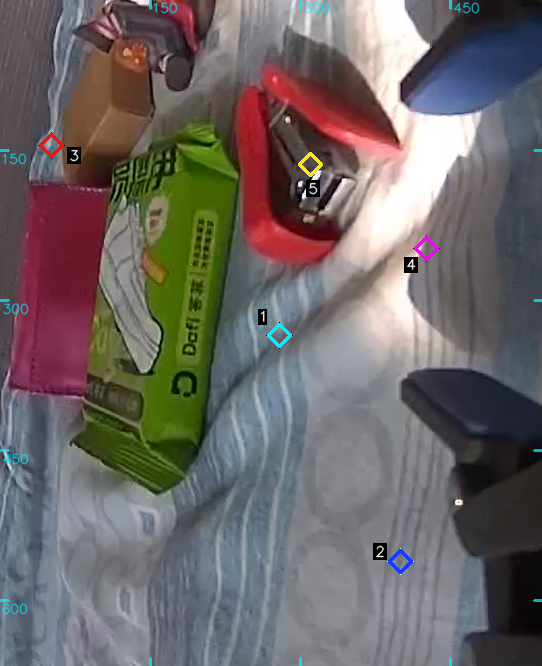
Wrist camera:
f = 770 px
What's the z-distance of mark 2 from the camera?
Along the camera's viewing axis, mark 2 is 18.2 cm out.
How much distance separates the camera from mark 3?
From the lens, mark 3 is about 42.4 cm away.
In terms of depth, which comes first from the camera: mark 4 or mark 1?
Of mark 4 and mark 1, the one in front from the camera's view is mark 4.
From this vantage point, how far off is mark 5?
As far as I can tell, mark 5 is 20.5 cm from the camera.
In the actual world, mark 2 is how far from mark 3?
Mark 2 and mark 3 sit about 33.2 cm from each other.
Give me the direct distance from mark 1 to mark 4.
Taking depth into account, mark 1 and mark 4 are 6.7 cm apart.
